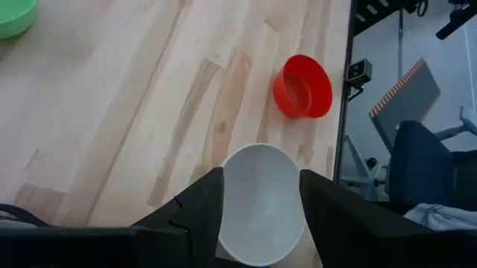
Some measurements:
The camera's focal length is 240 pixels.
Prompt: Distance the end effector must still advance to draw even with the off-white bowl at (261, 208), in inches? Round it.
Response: 9 in

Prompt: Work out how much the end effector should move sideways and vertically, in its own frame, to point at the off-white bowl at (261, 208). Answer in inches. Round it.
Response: 1 in right, 7 in down

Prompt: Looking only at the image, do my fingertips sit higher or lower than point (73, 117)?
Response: lower

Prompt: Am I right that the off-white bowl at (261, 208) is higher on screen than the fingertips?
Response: no

